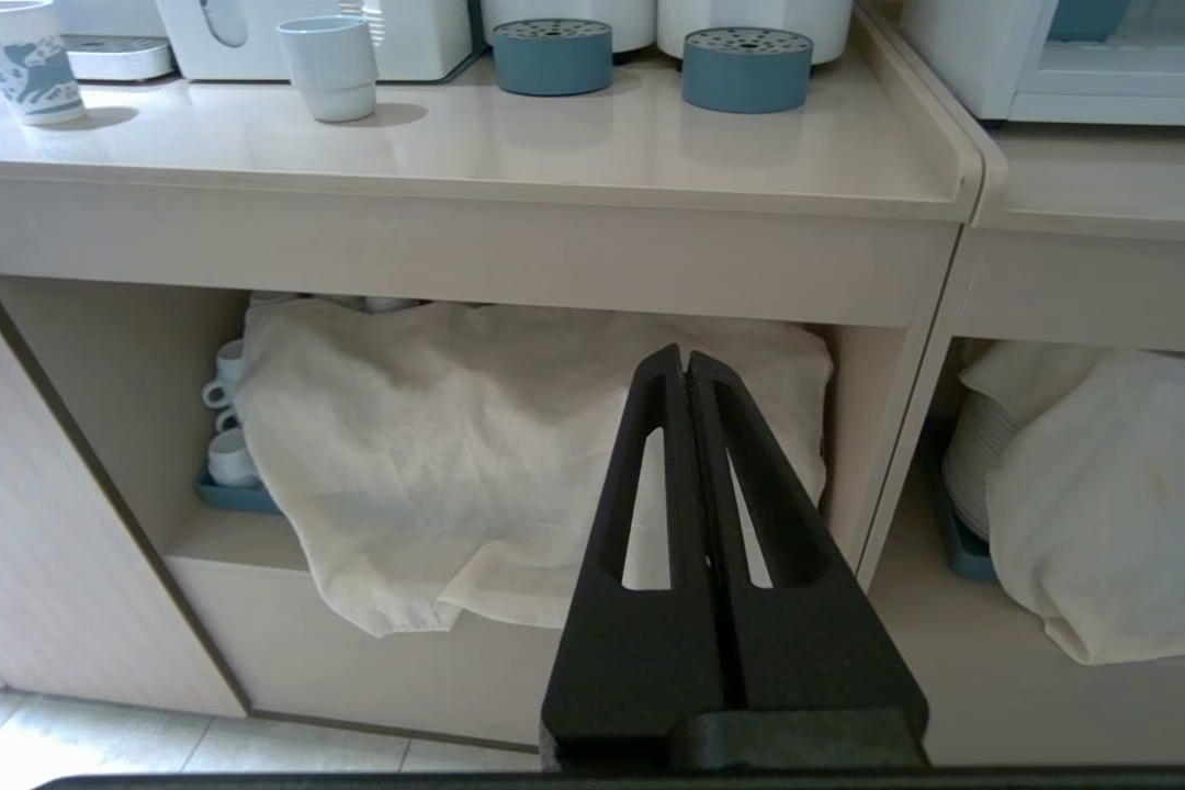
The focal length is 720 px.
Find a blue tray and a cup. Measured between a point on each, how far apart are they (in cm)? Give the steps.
Blue tray: at (966, 546), depth ≈ 85.0 cm
Cup: at (327, 42), depth ≈ 59.3 cm
Gap across the image ≈ 80.9 cm
Depth gap = 85.0 − 59.3 = 25.7 cm
Distance = √(gap across the image² + depth gap²) = √(80.9² + 25.7²) = 84.9 cm
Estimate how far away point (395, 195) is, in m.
0.536
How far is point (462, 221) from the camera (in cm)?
54.4
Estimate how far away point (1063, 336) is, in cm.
54.1
